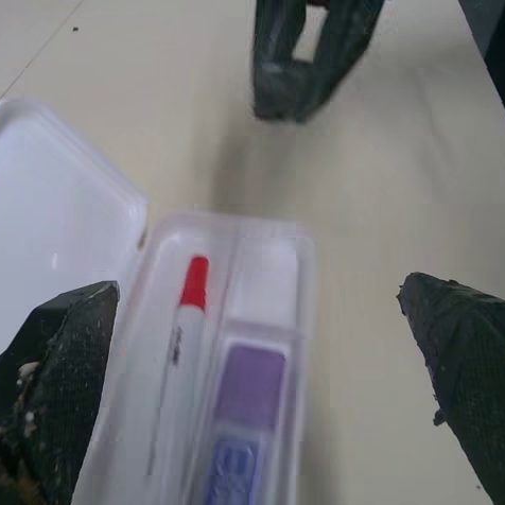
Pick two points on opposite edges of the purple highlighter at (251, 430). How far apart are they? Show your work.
Actual span ~ 2.4 cm
Edges: (212, 424), (274, 434)
Span in pixels = sqrt((274 - 212)**2 + (434 - 424)**2) = 63 px
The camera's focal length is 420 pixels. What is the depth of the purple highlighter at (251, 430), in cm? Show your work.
Depth = focal length * actual span / span in pixels = 420 * 2.4 / 63 = 16.0 cm
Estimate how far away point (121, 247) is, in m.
0.224
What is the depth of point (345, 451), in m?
0.170
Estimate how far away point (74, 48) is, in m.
0.390
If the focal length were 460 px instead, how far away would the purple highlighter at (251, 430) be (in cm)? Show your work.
Depth = focal length * actual span / span in pixels = 460 * 2.4 / 63 = 17.5 cm
